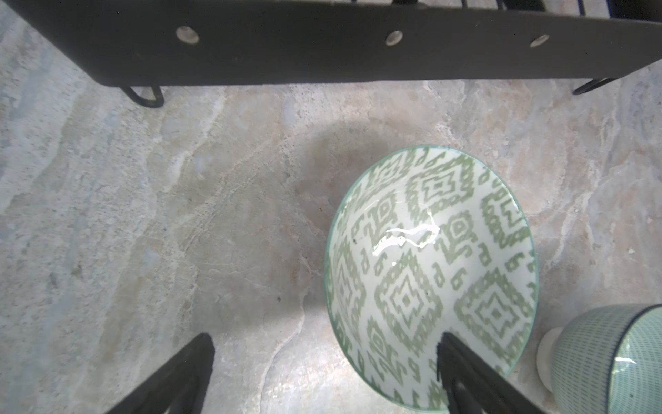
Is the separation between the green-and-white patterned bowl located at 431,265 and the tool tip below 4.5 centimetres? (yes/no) No
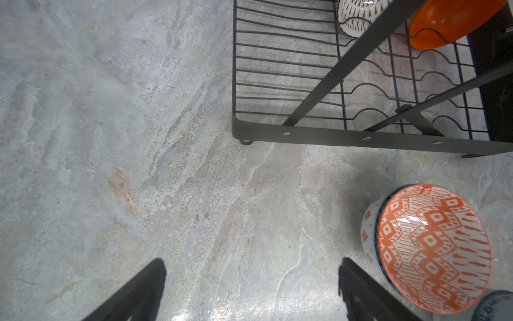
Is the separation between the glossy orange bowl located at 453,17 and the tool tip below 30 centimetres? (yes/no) No
